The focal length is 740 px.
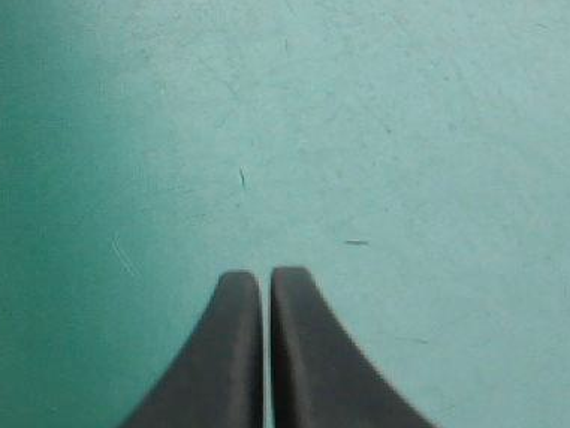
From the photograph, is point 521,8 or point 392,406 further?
point 521,8

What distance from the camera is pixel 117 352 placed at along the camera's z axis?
0.261m

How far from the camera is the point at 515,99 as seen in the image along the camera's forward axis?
1.022 feet

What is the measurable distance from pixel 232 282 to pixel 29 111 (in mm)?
221

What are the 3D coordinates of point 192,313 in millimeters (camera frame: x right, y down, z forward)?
(-33, 35, 267)

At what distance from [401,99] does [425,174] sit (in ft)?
0.119

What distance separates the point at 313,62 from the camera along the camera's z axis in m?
0.316

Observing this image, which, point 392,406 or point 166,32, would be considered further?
point 166,32

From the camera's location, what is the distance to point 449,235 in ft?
0.927

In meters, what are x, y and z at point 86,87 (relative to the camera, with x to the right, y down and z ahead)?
(-0.085, -0.054, 0.308)

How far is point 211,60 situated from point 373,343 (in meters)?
0.137

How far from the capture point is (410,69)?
31.6cm

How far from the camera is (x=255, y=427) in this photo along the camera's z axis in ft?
0.290

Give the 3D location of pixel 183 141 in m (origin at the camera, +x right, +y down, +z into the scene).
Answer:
(-0.041, -0.029, 0.298)

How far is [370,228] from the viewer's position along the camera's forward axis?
283mm

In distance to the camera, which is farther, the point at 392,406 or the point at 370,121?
the point at 370,121

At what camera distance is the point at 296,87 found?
310 mm

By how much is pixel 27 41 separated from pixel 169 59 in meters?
0.064

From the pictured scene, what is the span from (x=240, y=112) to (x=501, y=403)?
145 mm

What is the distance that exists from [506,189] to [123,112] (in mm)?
157

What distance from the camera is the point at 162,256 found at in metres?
0.276
